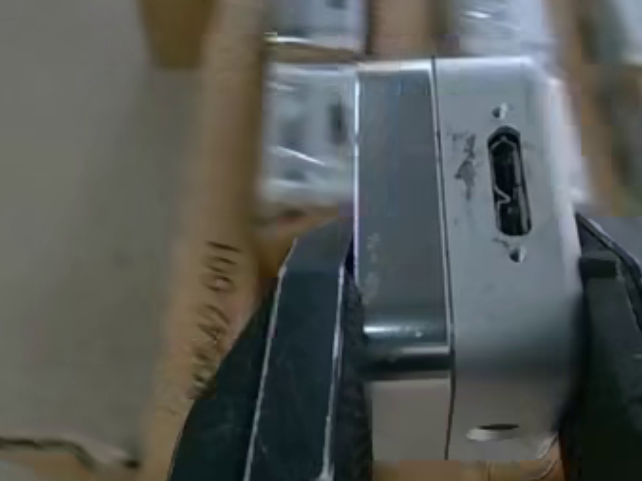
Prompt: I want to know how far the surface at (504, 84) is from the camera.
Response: It's about 8.6 cm away.

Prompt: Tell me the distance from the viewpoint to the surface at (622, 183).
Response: 18.2 cm from the camera.

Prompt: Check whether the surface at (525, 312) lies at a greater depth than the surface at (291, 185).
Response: no

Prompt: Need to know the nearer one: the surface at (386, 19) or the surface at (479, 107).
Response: The surface at (479, 107) is nearer the lens.

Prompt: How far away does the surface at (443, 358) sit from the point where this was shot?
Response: Approximately 7.6 cm.

